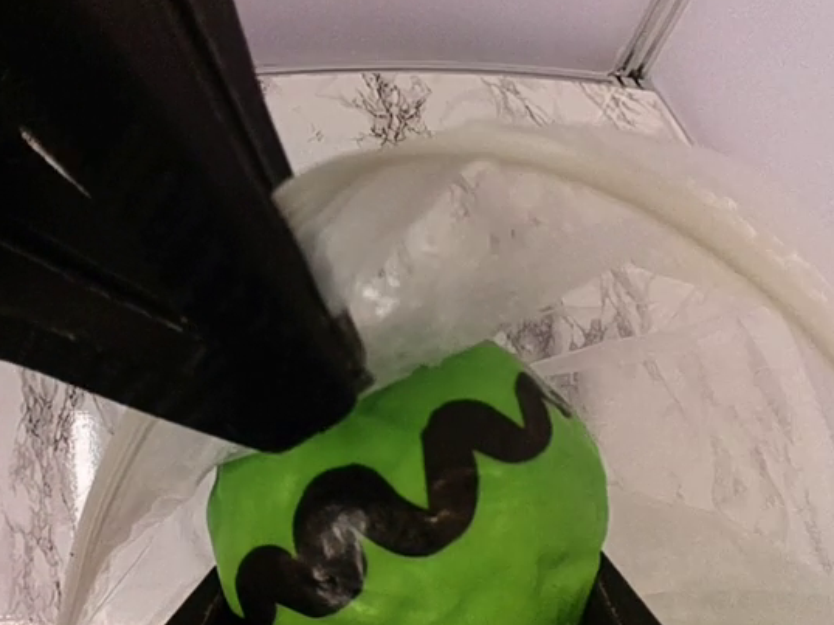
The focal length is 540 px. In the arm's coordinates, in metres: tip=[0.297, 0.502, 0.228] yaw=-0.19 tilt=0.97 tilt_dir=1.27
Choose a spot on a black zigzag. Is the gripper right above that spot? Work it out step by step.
Black zigzag: pixel (403, 529)
Where the gripper would land: (393, 588)
Error right in the image ≈ -0.005 m
Error up in the image ≈ 0.008 m
Image right, in the arm's axes = (cos(yaw), sin(yaw)) = (cos(-0.19), sin(-0.19)) = (0.982, -0.189)
Image up, in the arm's axes = (-sin(yaw), cos(yaw)) = (0.189, 0.982)
Move = error right × image right + error up × image up = -0.005 × (0.982, -0.189) + 0.008 × (0.189, 0.982) = (-0.003, 0.009) m
Goal = tip + move = (0.297, 0.502) + (-0.003, 0.009) = (0.294, 0.511) m
Distance to move = √((-0.003)² + 0.009²) = 0.009 m
Lined up (within 0.02 m)? 0.009 < 0.02, so yes
